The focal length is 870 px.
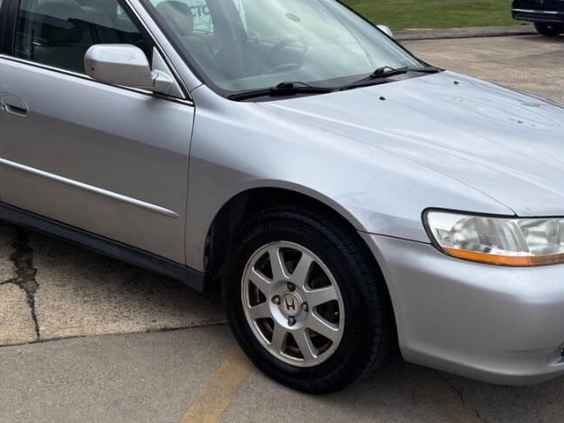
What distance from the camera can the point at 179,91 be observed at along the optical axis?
3440 mm

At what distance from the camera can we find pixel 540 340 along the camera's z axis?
2790 mm

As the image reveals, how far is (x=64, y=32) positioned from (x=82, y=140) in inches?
22.7

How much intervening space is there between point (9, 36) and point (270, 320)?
1918mm

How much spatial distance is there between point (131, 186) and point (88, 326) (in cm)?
67

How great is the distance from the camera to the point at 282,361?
327 cm

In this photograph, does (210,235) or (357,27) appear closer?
(210,235)

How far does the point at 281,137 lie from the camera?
3173 millimetres

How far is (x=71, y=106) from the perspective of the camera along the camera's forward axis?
371 cm

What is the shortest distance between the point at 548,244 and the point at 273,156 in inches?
39.0

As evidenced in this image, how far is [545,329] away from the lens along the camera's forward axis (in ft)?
9.08

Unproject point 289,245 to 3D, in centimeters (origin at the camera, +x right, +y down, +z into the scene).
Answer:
(3, 12, 314)

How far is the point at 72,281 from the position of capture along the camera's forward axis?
4237 mm

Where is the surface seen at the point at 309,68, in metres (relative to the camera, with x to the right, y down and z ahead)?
(0.12, -0.64, 3.84)

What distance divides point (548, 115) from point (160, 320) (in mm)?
1922

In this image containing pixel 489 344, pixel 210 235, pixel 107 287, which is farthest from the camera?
pixel 107 287

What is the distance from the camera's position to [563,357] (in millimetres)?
2884

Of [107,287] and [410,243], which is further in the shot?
[107,287]

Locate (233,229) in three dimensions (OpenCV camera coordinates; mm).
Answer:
(-192, 70, 3436)

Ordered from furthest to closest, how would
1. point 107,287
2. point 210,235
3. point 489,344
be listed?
point 107,287
point 210,235
point 489,344

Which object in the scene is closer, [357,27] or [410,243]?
[410,243]

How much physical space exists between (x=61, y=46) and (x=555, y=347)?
2.45 metres

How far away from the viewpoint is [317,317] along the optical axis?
3.13 m
